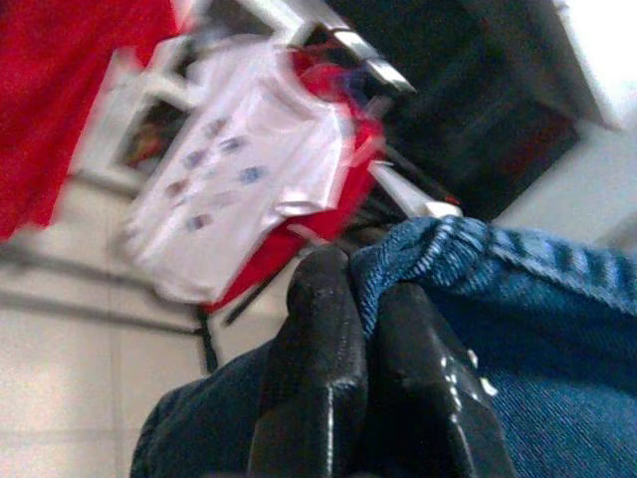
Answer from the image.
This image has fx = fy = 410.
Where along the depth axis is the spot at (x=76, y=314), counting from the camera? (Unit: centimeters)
around 90.7 centimeters
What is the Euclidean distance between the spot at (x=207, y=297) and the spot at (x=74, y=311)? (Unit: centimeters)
around 29.3 centimeters
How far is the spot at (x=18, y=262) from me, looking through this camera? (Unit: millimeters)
around 906 millimeters
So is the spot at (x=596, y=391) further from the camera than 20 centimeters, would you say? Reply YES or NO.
NO
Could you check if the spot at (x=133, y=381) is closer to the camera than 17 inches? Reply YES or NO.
NO
